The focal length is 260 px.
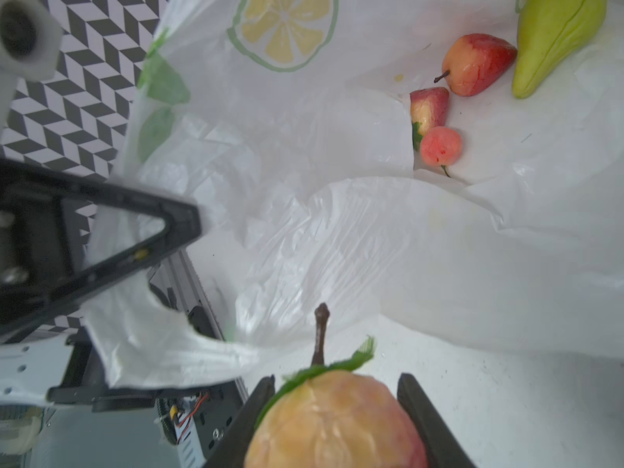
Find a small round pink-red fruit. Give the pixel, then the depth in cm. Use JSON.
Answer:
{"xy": [440, 145], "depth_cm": 25.3}

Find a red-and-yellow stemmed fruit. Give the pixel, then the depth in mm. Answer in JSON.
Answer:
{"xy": [476, 64], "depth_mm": 257}

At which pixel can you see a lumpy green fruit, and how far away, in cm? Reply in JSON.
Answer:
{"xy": [553, 44], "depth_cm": 22.9}

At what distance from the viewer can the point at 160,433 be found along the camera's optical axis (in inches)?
13.47

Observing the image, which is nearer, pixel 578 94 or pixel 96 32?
pixel 578 94

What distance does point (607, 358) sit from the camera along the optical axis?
168mm

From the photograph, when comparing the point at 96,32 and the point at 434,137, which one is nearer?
the point at 434,137

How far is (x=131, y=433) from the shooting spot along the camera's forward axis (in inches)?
14.61

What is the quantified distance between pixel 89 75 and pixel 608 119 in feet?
2.112

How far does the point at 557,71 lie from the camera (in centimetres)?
24.6

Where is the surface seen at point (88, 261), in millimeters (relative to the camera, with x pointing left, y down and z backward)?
(103, 12, -120)

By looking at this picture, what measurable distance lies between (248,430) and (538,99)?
33.5 cm

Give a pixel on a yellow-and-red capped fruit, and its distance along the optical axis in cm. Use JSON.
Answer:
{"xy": [334, 421], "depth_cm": 6.3}

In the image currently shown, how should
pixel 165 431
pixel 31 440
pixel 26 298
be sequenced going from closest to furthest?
pixel 26 298 < pixel 165 431 < pixel 31 440

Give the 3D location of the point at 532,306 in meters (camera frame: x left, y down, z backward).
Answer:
(-0.164, 0.051, -0.197)

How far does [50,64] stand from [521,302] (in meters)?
0.300

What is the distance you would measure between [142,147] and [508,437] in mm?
277

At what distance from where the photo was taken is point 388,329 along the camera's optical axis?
24.1 centimetres

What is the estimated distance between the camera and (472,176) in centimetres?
25.3

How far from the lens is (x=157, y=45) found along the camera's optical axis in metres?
0.111

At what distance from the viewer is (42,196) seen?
4.28 inches
